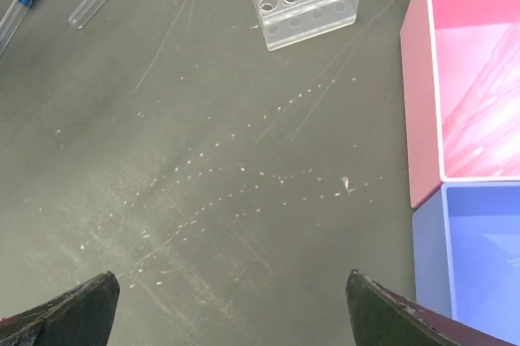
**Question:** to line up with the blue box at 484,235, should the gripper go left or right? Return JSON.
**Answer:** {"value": "right"}

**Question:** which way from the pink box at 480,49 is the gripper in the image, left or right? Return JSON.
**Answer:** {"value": "left"}

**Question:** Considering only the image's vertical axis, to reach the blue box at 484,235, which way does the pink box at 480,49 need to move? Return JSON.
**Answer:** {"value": "down"}

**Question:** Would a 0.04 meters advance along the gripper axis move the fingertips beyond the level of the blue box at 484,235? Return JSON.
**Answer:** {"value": false}

